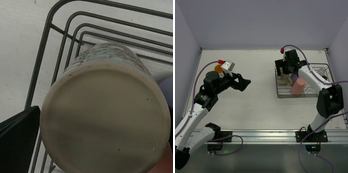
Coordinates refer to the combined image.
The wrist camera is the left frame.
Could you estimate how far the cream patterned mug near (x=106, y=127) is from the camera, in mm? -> 120
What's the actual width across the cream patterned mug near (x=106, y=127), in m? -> 0.075
